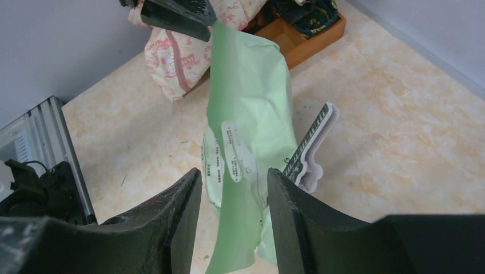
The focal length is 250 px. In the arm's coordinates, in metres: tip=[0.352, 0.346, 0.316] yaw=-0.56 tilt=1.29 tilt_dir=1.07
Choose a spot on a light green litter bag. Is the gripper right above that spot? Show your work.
Light green litter bag: at (250, 142)
Where the gripper would land: (274, 221)
Gap right in the image ≈ -0.010 m
Gap up in the image ≈ 0.071 m
Image right, in the arm's axes = (cos(yaw), sin(yaw)) = (cos(-0.56), sin(-0.56)) = (0.847, -0.531)
Image up, in the arm's axes = (-sin(yaw), cos(yaw)) = (0.531, 0.847)
Move = gap right · image right + gap up · image up = -0.010 · (0.847, -0.531) + 0.071 · (0.531, 0.847) = (0.029, 0.065) m
New position = tip + move = (0.352, 0.346) + (0.029, 0.065) = (0.381, 0.411) m
Distance to move = √(0.029² + 0.065²) = 0.071 m
Lined up (within 0.02 m)? 0.071 ≥ 0.02, so no
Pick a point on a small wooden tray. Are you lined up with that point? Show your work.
Small wooden tray: at (298, 48)
Where the gripper would land: (274, 221)
Gap right in the image ≈ 0.068 m
Gap up in the image ≈ 0.308 m
Image right, in the arm's axes = (cos(yaw), sin(yaw)) = (cos(-0.56), sin(-0.56)) = (0.847, -0.531)
Image up, in the arm's axes = (-sin(yaw), cos(yaw)) = (0.531, 0.847)
Move = gap right · image right + gap up · image up = 0.068 · (0.847, -0.531) + 0.308 · (0.531, 0.847) = (0.221, 0.225) m
New position = tip + move = (0.352, 0.346) + (0.221, 0.225) = (0.573, 0.571) m
Distance to move = √(0.221² + 0.225²) = 0.315 m
Lined up (within 0.02 m)? 0.315 ≥ 0.02, so no
